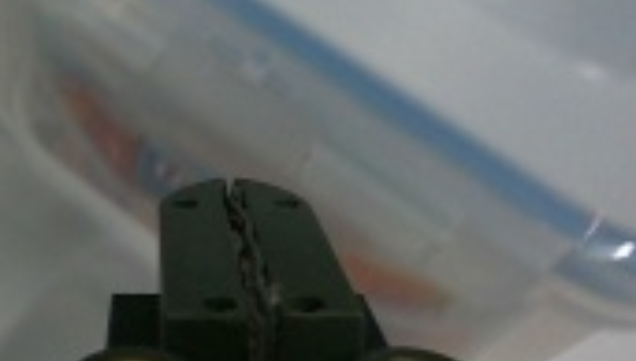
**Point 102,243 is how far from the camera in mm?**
150 millimeters

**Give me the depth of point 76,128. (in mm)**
146 millimeters

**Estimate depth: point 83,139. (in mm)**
147 millimeters

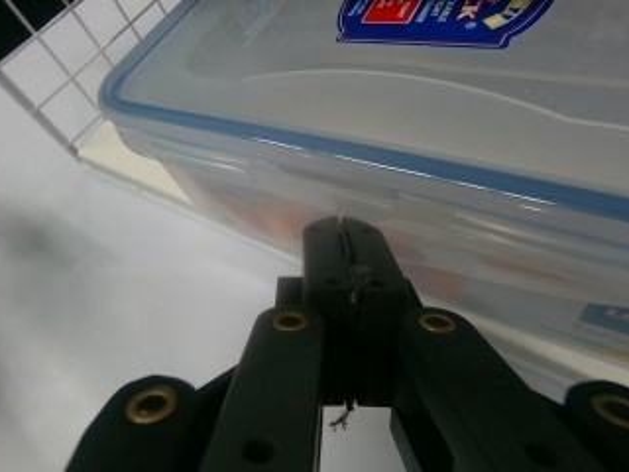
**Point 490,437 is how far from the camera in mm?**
53 millimeters

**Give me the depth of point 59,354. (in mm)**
182 millimeters

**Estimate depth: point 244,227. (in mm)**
184 millimeters

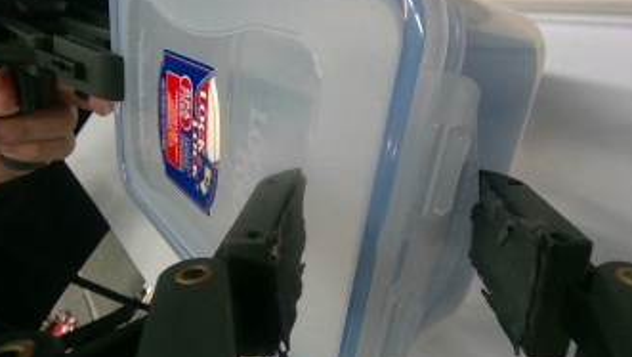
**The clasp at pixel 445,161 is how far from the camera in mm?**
85 millimeters

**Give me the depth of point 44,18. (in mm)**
264 millimeters

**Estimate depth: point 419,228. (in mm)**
88 millimeters

